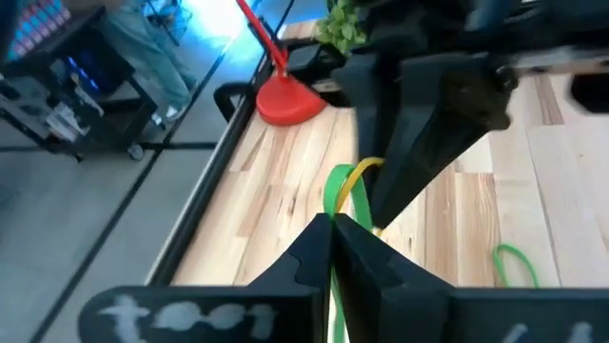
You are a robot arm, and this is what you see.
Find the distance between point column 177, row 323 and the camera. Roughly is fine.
4cm
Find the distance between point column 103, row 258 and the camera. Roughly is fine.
168cm
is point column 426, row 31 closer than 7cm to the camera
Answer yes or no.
no
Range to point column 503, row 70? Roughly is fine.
12cm
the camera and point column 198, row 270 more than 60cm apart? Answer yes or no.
no
